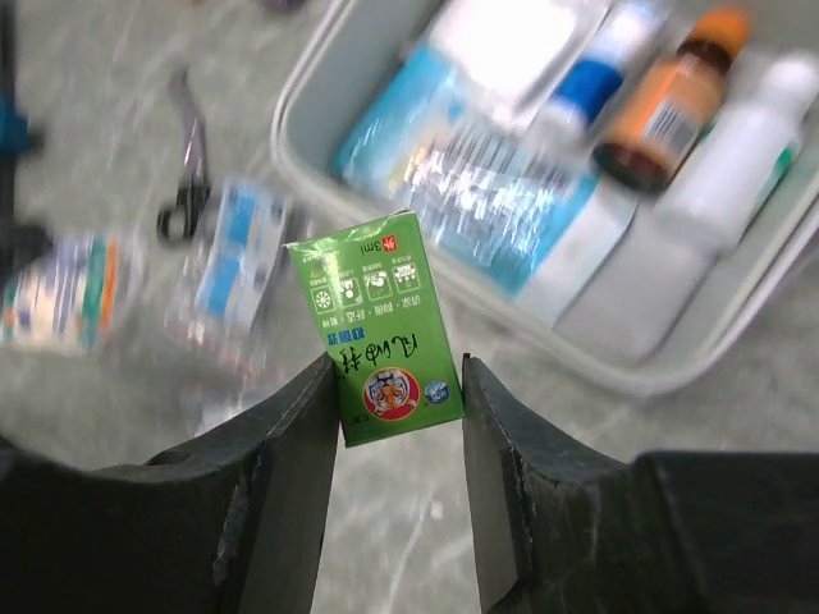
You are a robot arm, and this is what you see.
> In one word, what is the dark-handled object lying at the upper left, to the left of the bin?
Scissors
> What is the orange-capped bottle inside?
A pale plastic bin
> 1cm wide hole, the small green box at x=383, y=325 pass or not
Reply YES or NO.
NO
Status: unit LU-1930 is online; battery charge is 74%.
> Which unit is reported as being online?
LU-1930
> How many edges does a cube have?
A cube has twelve edges.
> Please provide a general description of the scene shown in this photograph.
A black two-fingered gripper holds a green printed carton above a grey, stone-like surface. A pale bin containing bottles and packages stands at the upper right. Scissors and several plastic-wrapped packets lie on the surface to the left.
